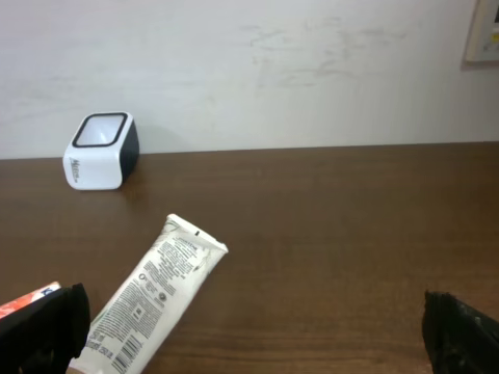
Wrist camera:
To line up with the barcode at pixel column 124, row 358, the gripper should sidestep left.
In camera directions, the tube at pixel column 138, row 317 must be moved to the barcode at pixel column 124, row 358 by 0 inches to the left, 1 inch down and 1 inch back.
